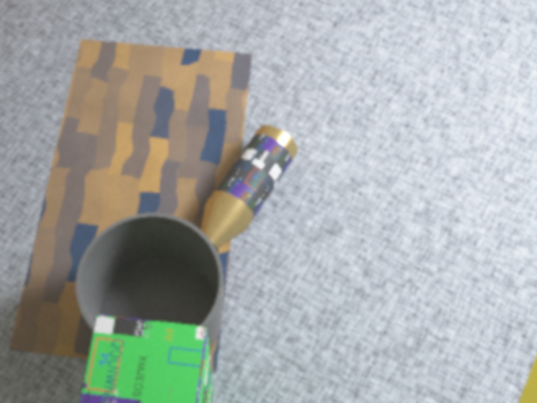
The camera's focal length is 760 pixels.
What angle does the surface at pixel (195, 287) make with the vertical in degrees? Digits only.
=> 90
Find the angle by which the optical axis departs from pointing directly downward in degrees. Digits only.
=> 26
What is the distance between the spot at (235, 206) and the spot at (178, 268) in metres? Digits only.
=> 0.098
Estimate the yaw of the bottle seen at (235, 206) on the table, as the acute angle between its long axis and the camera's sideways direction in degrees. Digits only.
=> 60
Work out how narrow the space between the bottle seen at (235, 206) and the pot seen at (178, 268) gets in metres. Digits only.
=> 0.006
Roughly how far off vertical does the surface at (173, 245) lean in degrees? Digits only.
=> 1
